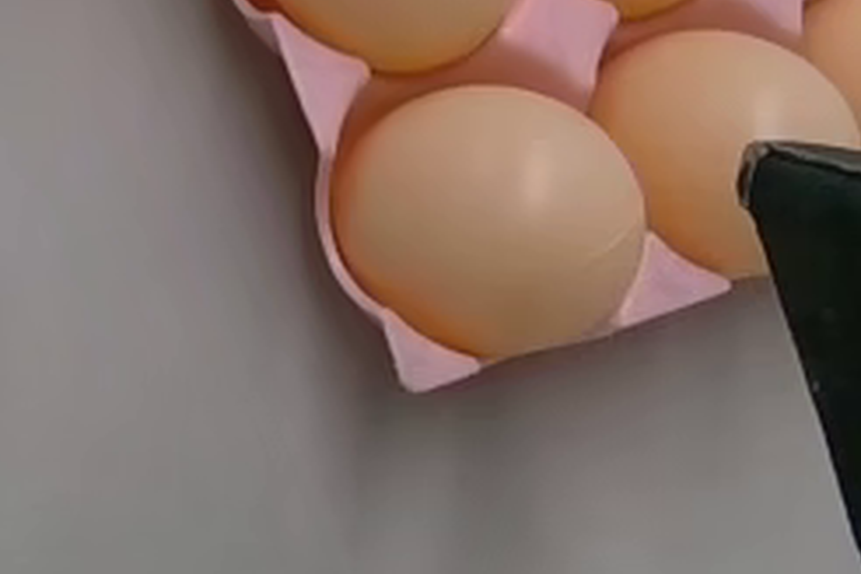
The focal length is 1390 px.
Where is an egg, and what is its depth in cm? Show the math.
Location: (481, 204)
Edge pixels: (334, 222), (642, 222)
Apparent span = 642 - 334 = 308 px
Real span ≈ 4.3 cm
Distance from the camera = focal length * real span / apparent span = 1390 * 4.3 / 308 = 19.4 cm
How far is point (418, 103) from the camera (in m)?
0.204
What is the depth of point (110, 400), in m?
0.198
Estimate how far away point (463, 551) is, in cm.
20.3
